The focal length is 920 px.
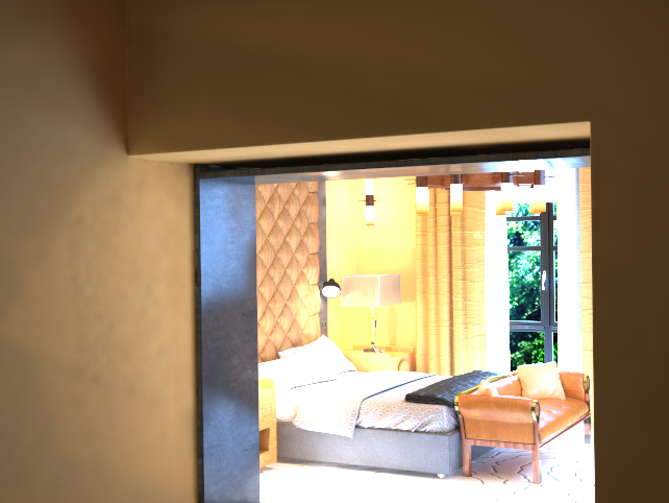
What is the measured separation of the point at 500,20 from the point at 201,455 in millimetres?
3055

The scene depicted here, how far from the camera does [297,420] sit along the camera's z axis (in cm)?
713

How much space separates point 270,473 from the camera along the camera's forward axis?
22.9 feet

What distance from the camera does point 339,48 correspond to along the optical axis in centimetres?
437

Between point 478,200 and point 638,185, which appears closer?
point 638,185

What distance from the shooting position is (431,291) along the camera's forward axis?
29.9ft

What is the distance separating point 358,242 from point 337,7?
5502 mm

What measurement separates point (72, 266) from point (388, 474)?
10.5ft

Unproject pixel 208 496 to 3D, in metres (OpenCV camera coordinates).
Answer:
(-0.74, 1.45, 5.52)

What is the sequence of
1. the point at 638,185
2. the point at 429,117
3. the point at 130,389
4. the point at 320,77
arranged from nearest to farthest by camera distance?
the point at 638,185
the point at 429,117
the point at 320,77
the point at 130,389

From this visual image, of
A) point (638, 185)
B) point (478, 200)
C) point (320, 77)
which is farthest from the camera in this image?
point (478, 200)

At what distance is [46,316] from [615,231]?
2.67m

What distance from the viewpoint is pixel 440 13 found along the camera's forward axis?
412cm

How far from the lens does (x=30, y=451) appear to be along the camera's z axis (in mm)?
4410

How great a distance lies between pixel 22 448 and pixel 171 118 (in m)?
1.78

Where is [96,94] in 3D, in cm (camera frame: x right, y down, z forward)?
(-122, -80, 481)

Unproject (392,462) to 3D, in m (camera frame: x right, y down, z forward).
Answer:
(0.43, 1.57, 6.84)

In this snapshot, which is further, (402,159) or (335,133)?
(402,159)

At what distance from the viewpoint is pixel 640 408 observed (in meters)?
3.69

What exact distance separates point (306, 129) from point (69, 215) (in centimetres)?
126

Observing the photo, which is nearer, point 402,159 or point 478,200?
point 402,159

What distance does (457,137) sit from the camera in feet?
14.1

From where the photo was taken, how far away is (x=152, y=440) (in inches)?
203
